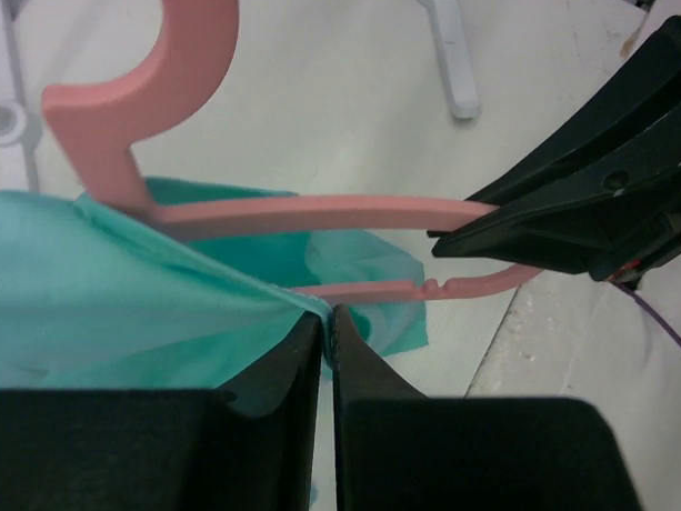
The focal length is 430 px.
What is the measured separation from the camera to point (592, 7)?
554mm

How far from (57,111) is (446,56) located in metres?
0.505

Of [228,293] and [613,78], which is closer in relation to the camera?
[228,293]

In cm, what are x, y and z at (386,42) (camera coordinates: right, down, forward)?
(5.8, -26.9, 54.5)

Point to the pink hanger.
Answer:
(318, 216)

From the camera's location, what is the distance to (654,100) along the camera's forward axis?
0.163 metres

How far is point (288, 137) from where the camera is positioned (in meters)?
0.528

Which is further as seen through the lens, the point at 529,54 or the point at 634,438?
the point at 529,54

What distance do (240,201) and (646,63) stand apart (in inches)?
6.51

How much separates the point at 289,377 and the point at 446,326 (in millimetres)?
440

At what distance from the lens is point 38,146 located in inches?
20.59

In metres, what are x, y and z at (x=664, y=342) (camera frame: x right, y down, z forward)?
(0.380, 0.102, 0.495)

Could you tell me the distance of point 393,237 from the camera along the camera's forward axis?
0.511m

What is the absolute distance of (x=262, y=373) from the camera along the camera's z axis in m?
0.088

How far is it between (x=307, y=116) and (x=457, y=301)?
0.287 metres

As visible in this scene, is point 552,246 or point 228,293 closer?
point 228,293

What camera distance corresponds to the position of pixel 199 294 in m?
0.151

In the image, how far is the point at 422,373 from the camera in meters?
0.492
